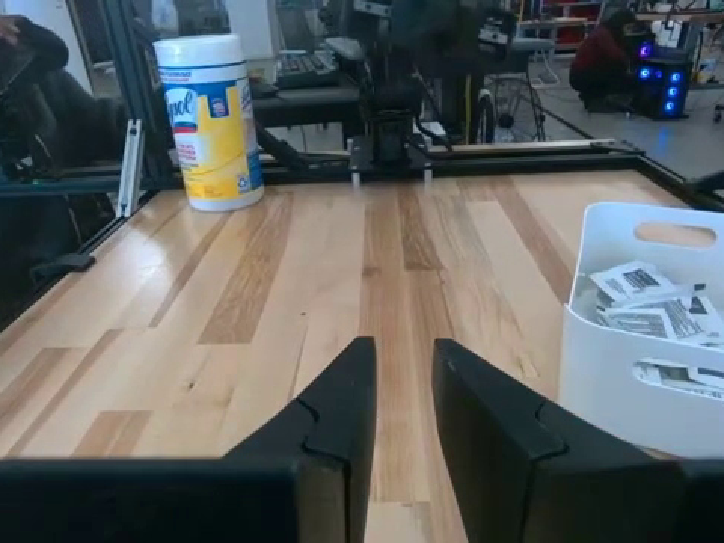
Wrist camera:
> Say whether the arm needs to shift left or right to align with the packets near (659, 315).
Right
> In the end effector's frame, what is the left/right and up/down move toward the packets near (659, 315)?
Right: 8.1 inches, down: 3.9 inches
